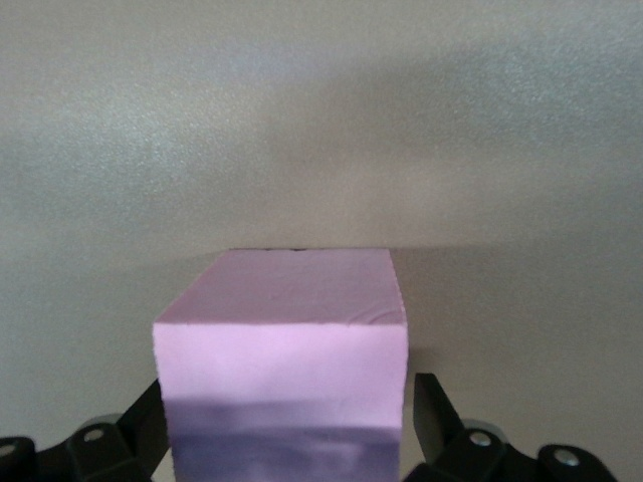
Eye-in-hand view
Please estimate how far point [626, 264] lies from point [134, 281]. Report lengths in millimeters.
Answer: About 188 millimeters
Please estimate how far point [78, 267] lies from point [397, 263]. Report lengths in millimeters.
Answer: About 127 millimeters
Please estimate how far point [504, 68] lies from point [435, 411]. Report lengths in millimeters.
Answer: About 112 millimeters
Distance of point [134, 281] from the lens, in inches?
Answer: About 6.1 inches
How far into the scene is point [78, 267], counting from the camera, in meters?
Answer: About 0.156 meters
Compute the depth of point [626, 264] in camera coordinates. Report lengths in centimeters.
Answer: About 14.1 centimeters
